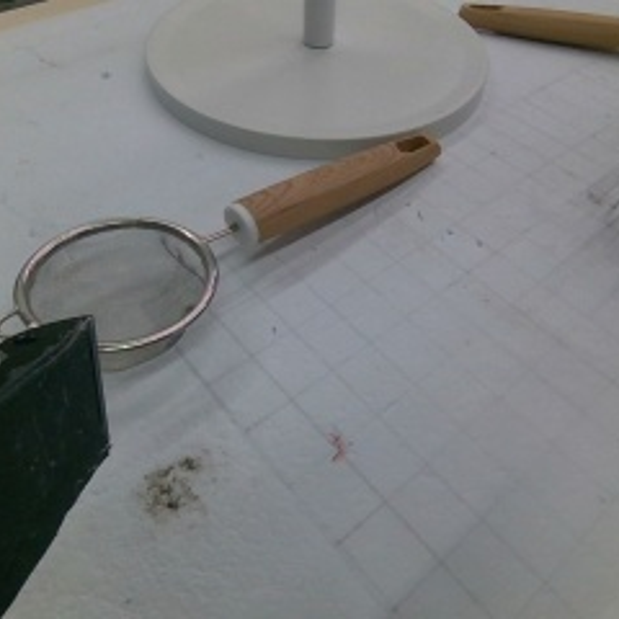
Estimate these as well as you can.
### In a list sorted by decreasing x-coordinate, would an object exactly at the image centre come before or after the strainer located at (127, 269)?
before

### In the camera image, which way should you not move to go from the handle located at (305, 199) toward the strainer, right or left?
right

